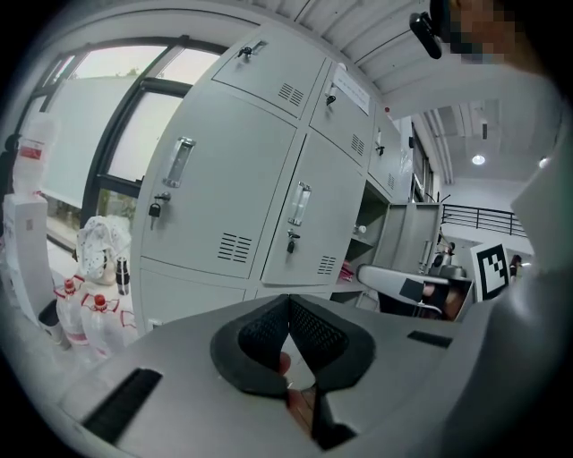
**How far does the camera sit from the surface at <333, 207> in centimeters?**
approximately 40.1 centimeters

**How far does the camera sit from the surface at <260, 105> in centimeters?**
approximately 26.8 centimeters

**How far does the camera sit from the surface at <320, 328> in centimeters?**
approximately 6.7 centimeters

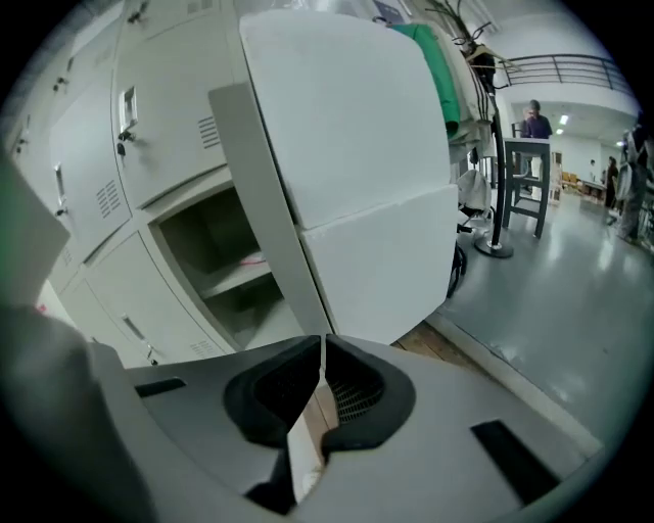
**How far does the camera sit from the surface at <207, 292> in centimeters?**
approximately 34.7 centimeters

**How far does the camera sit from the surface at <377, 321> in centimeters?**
approximately 42.4 centimeters

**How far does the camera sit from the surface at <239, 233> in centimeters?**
approximately 58.8 centimeters

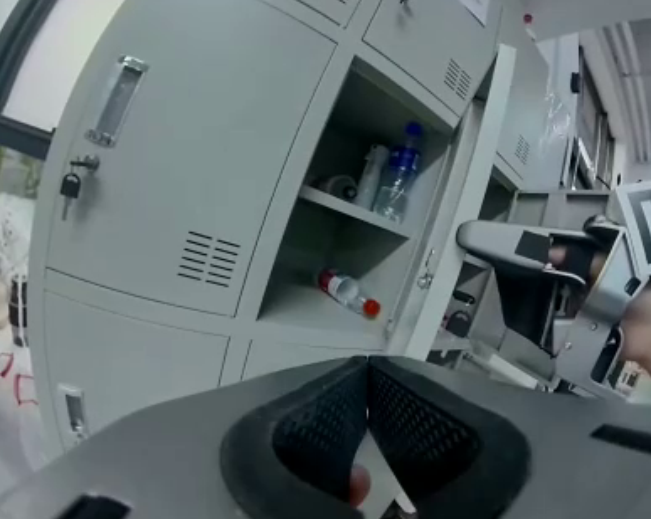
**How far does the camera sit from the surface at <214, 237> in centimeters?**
approximately 31.5 centimeters

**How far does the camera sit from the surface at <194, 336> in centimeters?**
approximately 33.8 centimeters

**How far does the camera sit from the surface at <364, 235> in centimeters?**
approximately 64.1 centimeters

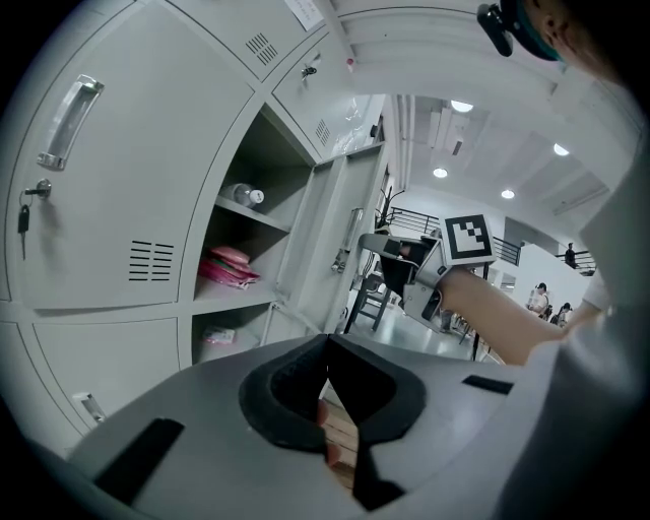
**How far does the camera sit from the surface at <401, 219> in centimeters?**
approximately 618.7 centimeters

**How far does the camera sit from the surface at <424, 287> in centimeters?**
approximately 18.0 centimeters

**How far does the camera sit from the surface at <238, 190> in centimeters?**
approximately 33.6 centimeters

